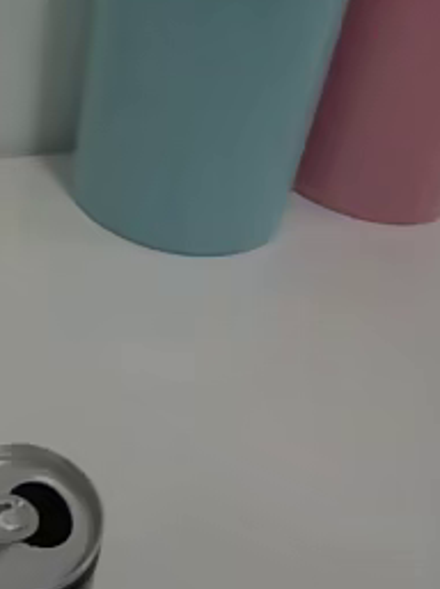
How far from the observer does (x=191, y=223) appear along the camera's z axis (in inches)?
21.91

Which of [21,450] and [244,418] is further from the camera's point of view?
[244,418]

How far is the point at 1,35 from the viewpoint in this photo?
1.865 feet

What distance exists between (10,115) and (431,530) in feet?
1.233

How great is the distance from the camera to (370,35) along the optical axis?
0.585 meters

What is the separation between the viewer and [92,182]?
569 millimetres

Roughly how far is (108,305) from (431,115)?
26.4 cm

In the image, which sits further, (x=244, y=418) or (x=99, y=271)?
(x=99, y=271)

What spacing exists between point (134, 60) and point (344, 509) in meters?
0.265

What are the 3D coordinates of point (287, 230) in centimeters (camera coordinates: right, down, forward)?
(4.6, -4.5, 62.2)

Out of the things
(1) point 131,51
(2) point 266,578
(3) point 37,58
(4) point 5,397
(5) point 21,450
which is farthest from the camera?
(3) point 37,58

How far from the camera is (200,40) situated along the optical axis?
0.487 m

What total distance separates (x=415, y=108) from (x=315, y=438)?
0.261m

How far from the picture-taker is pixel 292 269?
0.581 metres

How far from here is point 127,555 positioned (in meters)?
0.379

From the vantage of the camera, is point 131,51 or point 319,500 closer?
point 319,500

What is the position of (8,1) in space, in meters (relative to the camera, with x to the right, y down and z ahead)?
(-0.137, -0.189, 0.556)

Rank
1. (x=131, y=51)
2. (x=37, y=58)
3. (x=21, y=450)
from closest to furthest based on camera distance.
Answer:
1. (x=21, y=450)
2. (x=131, y=51)
3. (x=37, y=58)

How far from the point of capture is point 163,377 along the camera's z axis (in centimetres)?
47.2

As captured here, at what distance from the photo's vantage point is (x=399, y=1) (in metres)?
0.566

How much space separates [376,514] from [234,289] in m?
0.171

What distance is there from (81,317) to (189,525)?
0.145 metres

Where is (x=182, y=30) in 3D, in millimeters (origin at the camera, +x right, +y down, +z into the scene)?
(-21, -146, 485)
